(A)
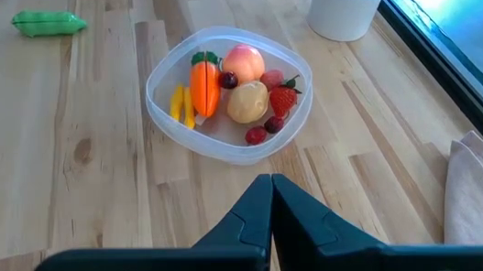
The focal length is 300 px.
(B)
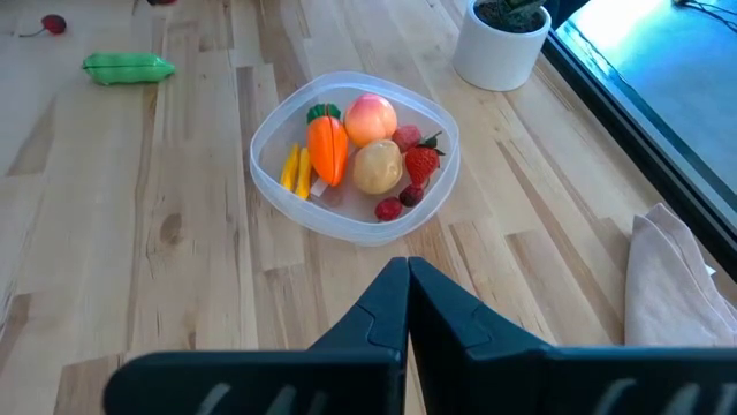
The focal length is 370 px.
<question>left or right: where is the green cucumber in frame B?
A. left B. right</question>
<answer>A</answer>
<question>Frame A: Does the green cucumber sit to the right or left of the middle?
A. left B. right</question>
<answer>A</answer>
